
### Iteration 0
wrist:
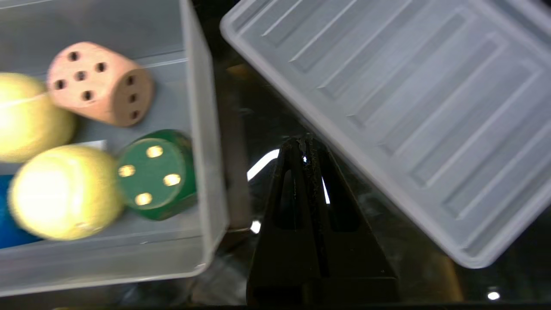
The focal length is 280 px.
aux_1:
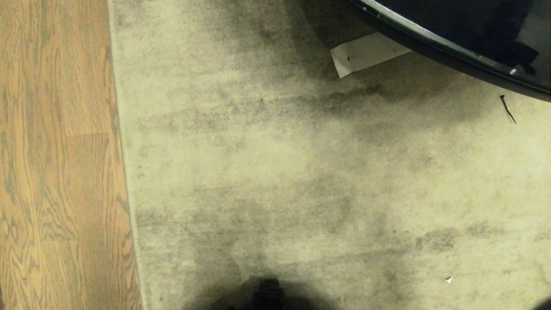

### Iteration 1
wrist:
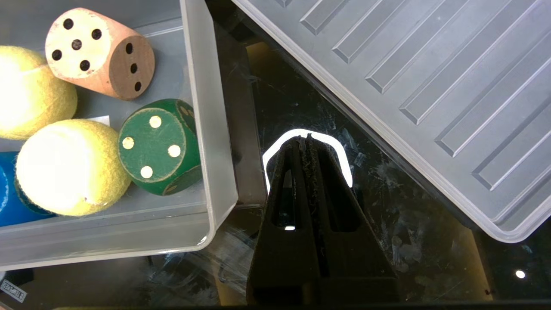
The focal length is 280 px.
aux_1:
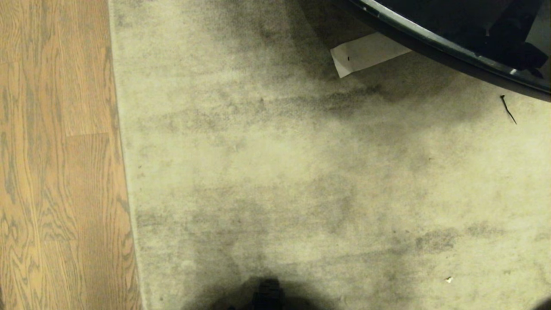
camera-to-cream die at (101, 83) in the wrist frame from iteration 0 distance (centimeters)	18.3
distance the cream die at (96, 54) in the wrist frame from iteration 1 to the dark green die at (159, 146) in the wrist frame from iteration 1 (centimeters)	7.4
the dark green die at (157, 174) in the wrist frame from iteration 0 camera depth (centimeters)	17.3
